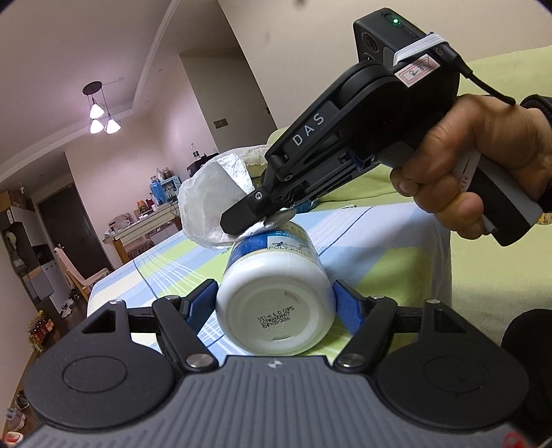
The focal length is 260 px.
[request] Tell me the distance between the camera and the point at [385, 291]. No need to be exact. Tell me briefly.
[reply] About 189 millimeters.
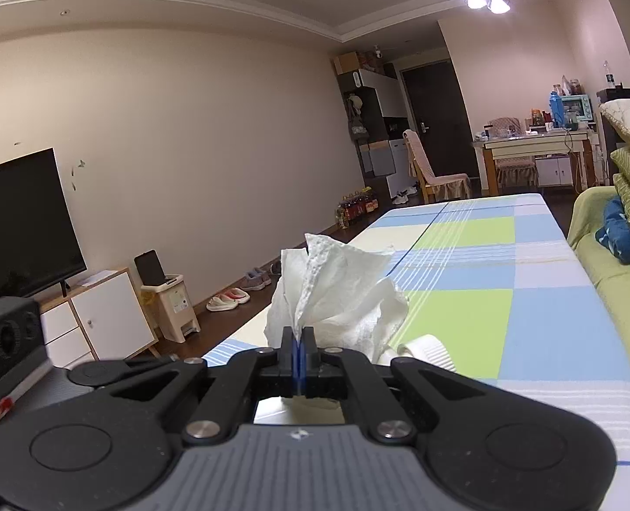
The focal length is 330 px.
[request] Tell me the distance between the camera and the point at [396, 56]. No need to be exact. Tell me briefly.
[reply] About 5162 millimeters.
